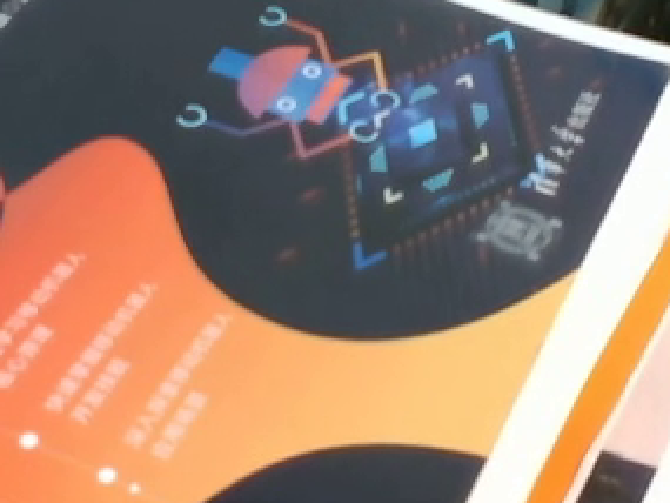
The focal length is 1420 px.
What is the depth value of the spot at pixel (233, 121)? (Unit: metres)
0.302 m
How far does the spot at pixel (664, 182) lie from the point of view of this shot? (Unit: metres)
0.307 m
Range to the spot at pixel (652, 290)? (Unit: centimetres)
33.7 cm
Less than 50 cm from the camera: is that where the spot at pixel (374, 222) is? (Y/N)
Y
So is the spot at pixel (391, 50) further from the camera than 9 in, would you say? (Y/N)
Y
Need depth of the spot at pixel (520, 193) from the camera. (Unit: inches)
11.5 in
